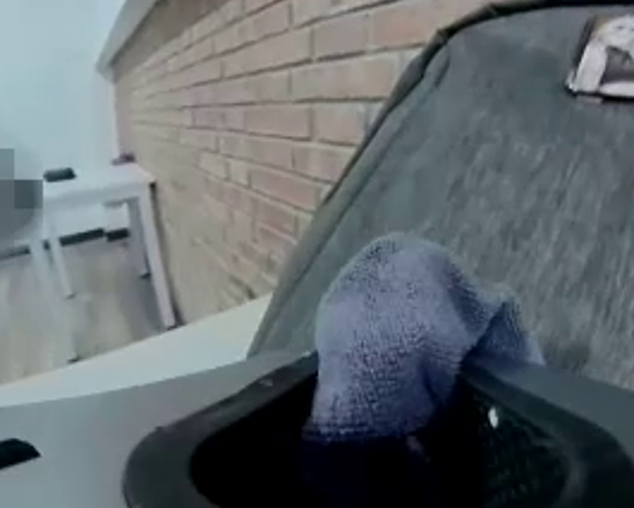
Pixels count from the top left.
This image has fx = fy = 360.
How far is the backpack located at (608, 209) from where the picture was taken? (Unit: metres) 0.107
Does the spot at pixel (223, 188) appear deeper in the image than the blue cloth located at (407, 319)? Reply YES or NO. YES
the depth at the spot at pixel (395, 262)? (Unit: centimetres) 9.6
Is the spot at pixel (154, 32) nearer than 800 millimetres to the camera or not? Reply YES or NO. NO
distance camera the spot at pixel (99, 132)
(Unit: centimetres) 276.9
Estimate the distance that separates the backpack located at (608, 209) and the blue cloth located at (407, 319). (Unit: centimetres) 9.3
